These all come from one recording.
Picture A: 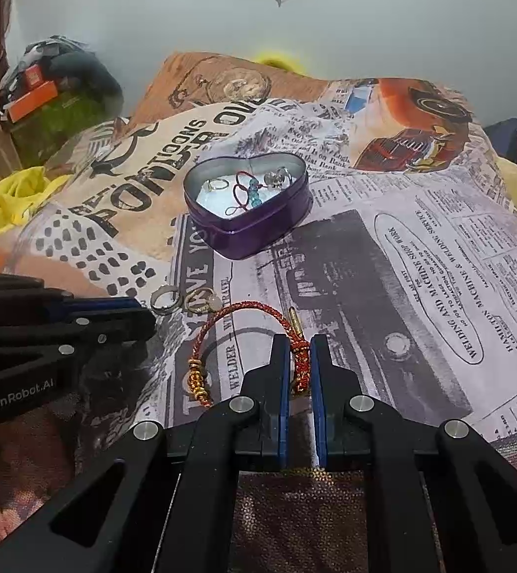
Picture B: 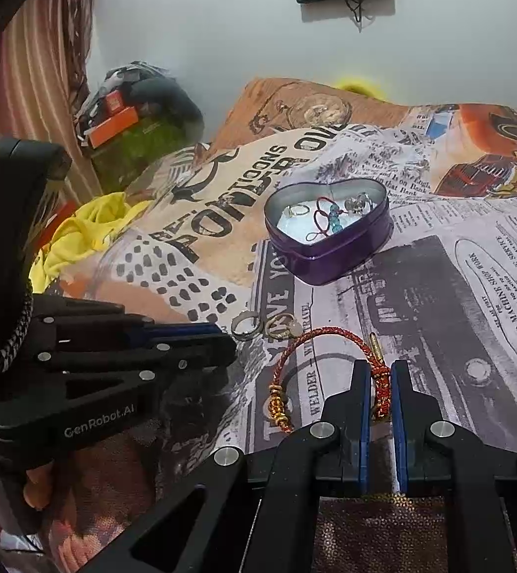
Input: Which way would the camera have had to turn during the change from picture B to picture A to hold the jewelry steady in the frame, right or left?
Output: Left
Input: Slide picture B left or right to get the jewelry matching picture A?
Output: Left
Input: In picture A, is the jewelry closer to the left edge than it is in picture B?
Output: Yes
